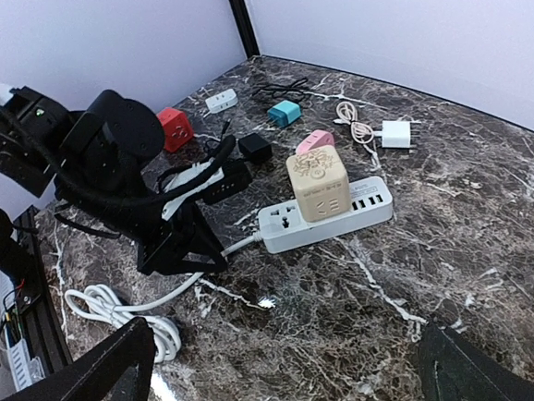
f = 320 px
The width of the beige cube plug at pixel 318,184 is 5.7 centimeters.
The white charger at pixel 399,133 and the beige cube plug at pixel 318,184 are 18.6 centimeters apart.
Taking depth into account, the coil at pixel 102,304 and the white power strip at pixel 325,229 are 29.6 centimeters apart.
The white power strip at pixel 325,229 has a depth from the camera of 35.8 centimeters.
